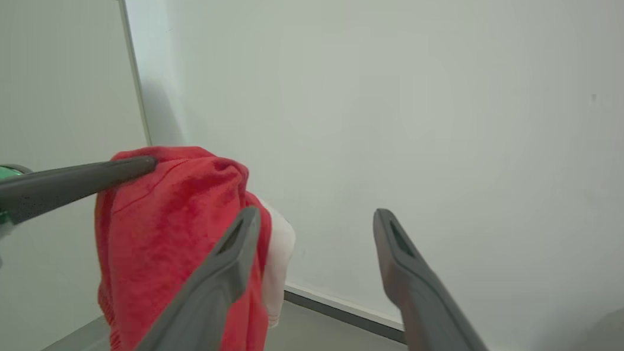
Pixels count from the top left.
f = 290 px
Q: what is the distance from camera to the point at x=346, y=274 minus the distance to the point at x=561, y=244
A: Approx. 29 cm
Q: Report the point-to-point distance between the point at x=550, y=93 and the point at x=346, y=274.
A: Approx. 58 cm
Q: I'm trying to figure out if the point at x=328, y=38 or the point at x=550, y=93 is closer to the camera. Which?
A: The point at x=550, y=93
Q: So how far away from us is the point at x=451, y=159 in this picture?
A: Approx. 55 cm
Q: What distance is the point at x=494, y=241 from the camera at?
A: Approx. 53 cm
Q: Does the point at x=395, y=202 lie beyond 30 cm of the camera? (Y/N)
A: Y
